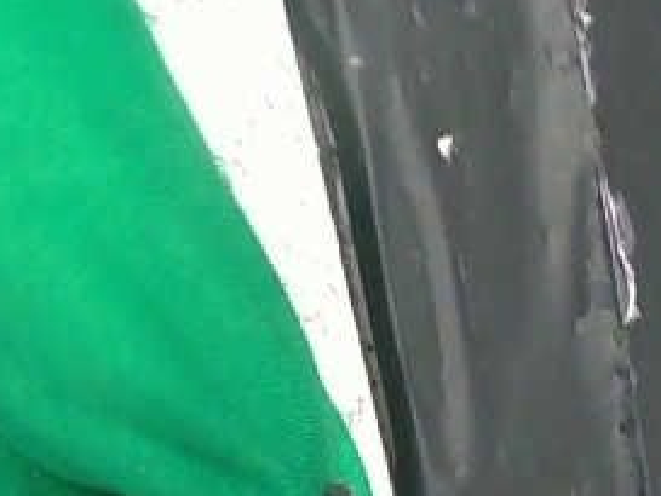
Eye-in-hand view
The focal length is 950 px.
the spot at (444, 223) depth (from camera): 21.5 cm
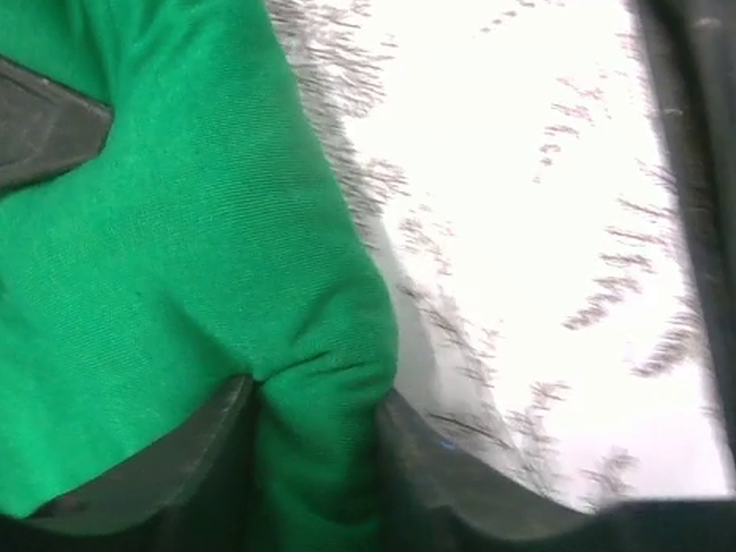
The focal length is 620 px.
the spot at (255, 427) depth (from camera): 10.6 cm
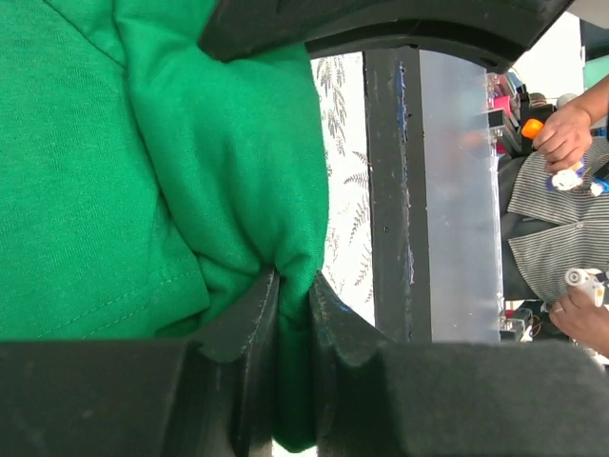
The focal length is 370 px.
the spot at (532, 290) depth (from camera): 93.2 cm
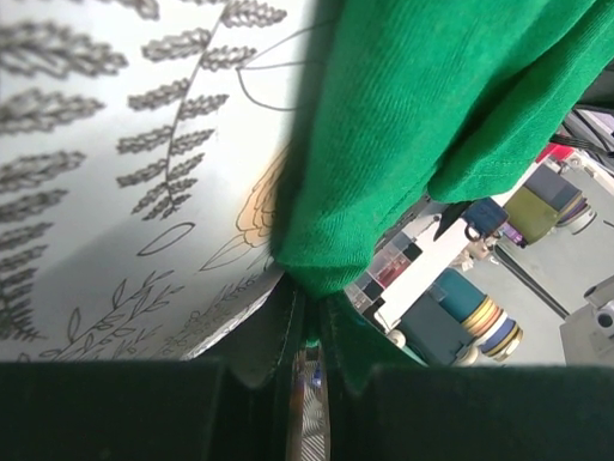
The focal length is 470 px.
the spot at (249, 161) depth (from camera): 6.7 cm
